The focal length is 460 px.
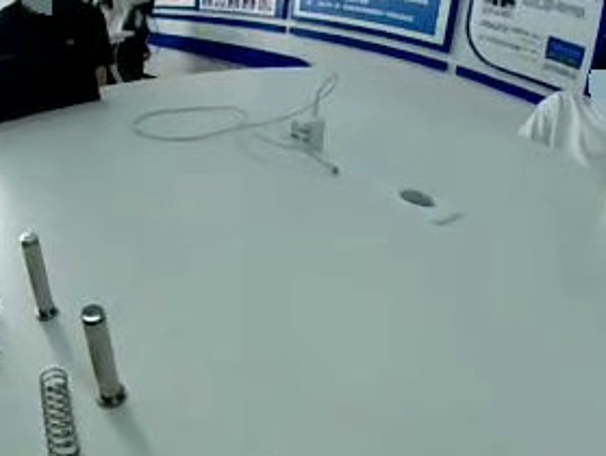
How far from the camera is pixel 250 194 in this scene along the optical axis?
44.6cm

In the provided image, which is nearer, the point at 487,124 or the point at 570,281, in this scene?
the point at 570,281

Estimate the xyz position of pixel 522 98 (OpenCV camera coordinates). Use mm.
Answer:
(1031, -641, 1944)

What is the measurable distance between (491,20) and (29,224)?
2177 mm

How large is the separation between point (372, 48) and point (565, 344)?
8.080ft

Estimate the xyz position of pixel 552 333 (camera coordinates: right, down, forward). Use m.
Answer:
(0.192, 0.075, 0.307)

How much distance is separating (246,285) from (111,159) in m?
0.29

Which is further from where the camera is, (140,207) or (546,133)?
(546,133)

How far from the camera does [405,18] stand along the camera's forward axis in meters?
2.25

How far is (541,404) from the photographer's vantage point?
24.0cm

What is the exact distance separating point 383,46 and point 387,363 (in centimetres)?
247.0

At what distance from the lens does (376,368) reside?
257 millimetres

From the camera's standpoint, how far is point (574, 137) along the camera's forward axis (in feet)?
3.46

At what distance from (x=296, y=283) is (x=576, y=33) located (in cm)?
200.2

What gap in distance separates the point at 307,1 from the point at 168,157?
8.507ft

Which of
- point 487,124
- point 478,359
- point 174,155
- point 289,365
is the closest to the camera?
point 289,365

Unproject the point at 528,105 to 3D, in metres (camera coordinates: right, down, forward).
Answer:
(1.054, -0.607, 1.924)

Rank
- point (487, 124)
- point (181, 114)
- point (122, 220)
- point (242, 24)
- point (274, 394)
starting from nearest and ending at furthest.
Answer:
point (274, 394) → point (122, 220) → point (181, 114) → point (487, 124) → point (242, 24)

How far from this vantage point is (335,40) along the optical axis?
8.683 ft

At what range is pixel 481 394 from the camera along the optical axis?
24.5 centimetres

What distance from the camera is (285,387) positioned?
9.26 inches

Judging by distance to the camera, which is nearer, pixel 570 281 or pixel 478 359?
pixel 478 359

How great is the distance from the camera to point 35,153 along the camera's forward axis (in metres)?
0.51
